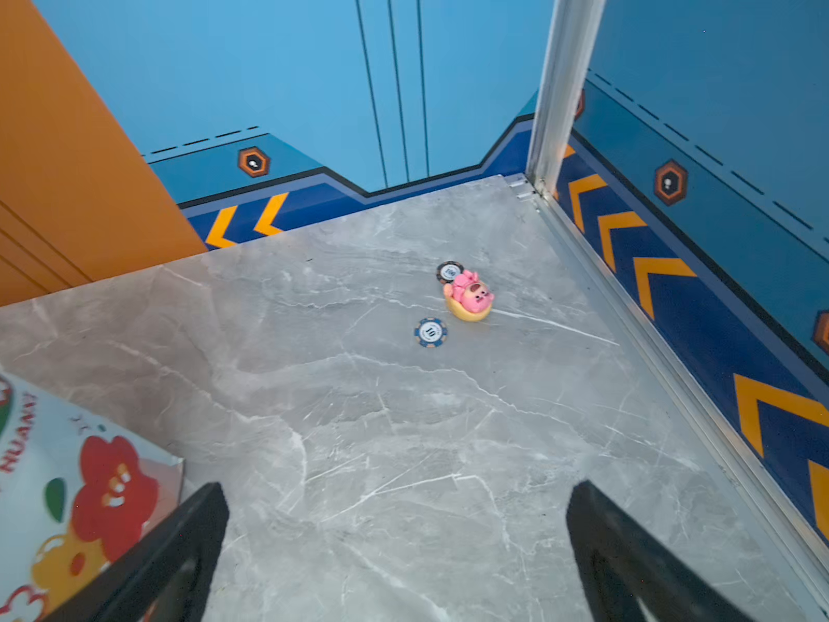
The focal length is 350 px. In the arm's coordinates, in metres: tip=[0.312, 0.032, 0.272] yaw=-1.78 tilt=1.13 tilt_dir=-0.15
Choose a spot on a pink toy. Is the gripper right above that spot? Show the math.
Pink toy: at (470, 295)
Spot straight below the gripper: (435, 562)
Error right in the image ≈ 0.063 m
Error up in the image ≈ 0.242 m
Image right, in the arm's axes = (cos(yaw), sin(yaw)) = (cos(-1.78), sin(-1.78)) = (-0.208, -0.978)
Image up, in the arm's axes = (-sin(yaw), cos(yaw)) = (0.978, -0.208)
Move = error right * image right + error up * image up = 0.063 * (-0.208, -0.978) + 0.242 * (0.978, -0.208) = (0.224, -0.112) m
Goal = tip + move = (0.312, 0.032) + (0.224, -0.112) = (0.536, -0.080) m
Length of the move = sqrt(0.224^2 + (-0.112)^2) = 0.250 m
Lined up (within 0.02 m)? 0.250 >= 0.02, so no
